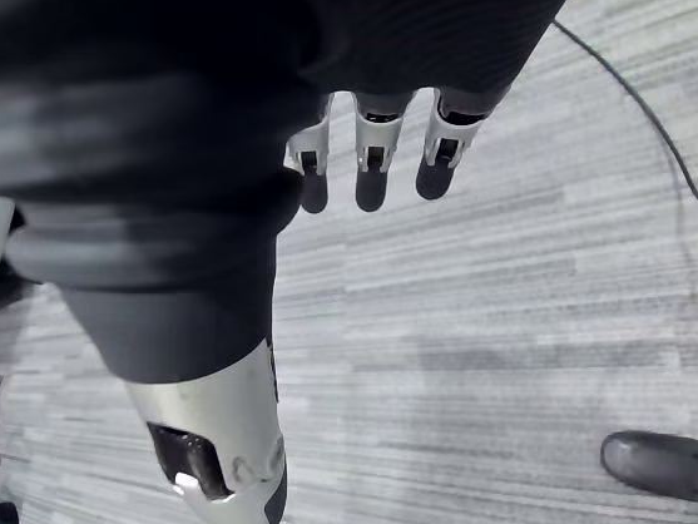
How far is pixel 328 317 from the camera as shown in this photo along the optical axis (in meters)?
0.71

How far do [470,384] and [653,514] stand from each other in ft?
0.81

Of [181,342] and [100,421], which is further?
[100,421]

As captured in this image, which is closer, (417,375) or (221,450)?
(221,450)

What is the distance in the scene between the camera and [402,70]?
0.224 feet

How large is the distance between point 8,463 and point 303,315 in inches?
53.38

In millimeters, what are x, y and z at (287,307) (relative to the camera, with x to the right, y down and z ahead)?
(-127, 94, 774)

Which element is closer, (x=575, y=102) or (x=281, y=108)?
(x=281, y=108)

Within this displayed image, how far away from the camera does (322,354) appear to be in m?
0.70

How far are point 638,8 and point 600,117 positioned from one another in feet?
0.62

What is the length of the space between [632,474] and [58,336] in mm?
1611

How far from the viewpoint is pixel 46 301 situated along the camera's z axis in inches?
56.02

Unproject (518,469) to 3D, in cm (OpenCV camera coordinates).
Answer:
(23.0, 28.2, 51.3)

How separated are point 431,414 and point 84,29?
0.62 meters

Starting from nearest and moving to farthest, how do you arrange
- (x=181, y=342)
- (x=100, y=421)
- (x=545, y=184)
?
(x=181, y=342) → (x=545, y=184) → (x=100, y=421)

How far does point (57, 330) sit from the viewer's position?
51.43 inches

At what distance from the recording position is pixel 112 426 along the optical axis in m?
0.97

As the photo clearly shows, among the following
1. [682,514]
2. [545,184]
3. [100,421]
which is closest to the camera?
[682,514]

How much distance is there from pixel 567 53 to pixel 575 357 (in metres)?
0.48

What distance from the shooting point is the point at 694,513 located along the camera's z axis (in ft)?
1.40

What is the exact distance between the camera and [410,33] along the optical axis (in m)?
0.06

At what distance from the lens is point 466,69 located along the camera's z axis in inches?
2.76

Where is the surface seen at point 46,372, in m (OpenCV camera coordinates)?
(-1.063, 0.389, 1.254)
